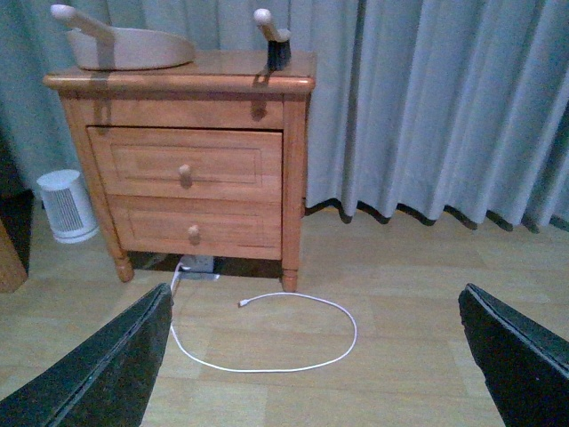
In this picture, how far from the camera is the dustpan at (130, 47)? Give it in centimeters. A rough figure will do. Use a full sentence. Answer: The depth of the dustpan at (130, 47) is 61 cm.
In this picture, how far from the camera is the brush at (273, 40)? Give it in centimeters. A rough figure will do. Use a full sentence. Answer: The depth of the brush at (273, 40) is 62 cm.
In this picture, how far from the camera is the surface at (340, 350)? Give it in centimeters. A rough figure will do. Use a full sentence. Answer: The depth of the surface at (340, 350) is 74 cm.
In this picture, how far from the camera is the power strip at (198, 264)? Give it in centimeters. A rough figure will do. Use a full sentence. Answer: The depth of the power strip at (198, 264) is 94 cm.
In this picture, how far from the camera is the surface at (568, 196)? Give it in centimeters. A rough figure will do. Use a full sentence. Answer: The depth of the surface at (568, 196) is 94 cm.
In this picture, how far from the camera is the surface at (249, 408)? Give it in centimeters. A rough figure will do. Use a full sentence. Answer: The depth of the surface at (249, 408) is 63 cm.
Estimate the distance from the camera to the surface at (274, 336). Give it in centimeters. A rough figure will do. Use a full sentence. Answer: The distance between the lens and the surface at (274, 336) is 77 cm.
